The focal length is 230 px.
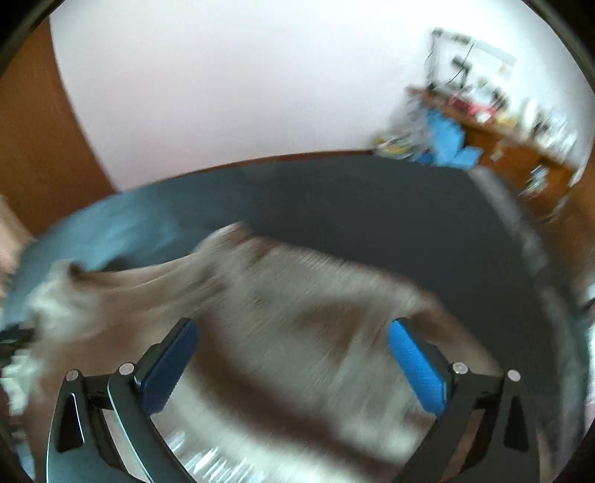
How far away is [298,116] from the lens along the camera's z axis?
1165mm

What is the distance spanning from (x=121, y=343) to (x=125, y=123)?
163.1cm

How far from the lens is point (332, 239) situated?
19.5 cm

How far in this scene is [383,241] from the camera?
0.190 m

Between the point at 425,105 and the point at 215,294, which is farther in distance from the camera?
the point at 425,105

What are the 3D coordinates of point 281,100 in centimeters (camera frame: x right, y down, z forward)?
(-8.0, -85.1, 107.5)

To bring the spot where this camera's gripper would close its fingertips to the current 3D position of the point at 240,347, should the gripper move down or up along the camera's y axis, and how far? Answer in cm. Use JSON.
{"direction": "down", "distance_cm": 2.5}

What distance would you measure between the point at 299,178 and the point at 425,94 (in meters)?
1.196

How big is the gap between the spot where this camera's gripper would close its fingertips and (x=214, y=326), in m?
0.060

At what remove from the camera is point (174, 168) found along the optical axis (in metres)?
1.387

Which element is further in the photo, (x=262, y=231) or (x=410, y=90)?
(x=410, y=90)

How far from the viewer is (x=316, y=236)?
0.652 feet

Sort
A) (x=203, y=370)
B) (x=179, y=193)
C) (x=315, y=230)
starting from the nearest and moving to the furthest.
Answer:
(x=203, y=370), (x=315, y=230), (x=179, y=193)

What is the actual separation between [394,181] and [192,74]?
1300mm

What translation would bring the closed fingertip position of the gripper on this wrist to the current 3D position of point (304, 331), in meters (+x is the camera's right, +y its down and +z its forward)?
(0.004, 0.013, 0.010)

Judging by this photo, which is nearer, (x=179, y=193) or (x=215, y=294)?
(x=215, y=294)

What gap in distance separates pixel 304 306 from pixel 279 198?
125mm

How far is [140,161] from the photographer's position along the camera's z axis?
1286 mm

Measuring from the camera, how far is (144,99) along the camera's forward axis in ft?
3.044

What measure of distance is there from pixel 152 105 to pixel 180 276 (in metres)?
1.458

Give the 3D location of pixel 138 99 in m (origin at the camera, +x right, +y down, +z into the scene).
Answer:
(-0.972, -0.946, 0.919)

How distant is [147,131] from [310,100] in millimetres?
1061

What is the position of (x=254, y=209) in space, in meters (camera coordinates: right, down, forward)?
(-0.042, -0.043, 0.227)

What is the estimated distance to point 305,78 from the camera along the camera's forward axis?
965 mm

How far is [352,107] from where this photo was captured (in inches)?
43.43

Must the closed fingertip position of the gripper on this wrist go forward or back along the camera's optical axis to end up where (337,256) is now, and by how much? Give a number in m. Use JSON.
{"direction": "forward", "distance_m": 0.057}

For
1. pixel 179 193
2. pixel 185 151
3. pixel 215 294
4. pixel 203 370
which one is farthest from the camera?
pixel 185 151
